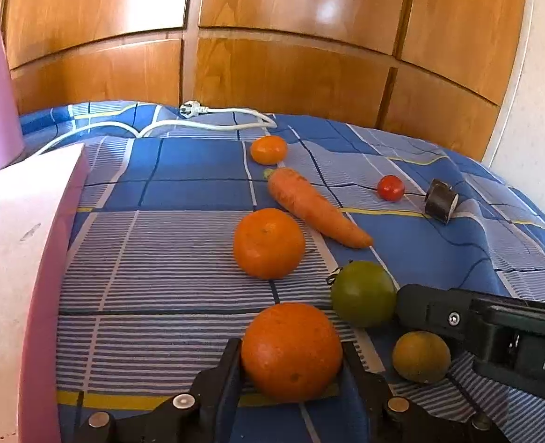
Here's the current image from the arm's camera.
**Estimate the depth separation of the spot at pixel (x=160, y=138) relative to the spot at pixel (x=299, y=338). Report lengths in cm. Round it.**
22 cm behind.

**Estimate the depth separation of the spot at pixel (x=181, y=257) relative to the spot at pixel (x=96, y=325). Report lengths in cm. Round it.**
5 cm behind.

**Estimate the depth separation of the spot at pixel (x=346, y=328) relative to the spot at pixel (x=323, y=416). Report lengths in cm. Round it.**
4 cm behind.

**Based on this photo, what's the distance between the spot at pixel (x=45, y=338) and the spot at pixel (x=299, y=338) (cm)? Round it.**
That's roughly 11 cm.

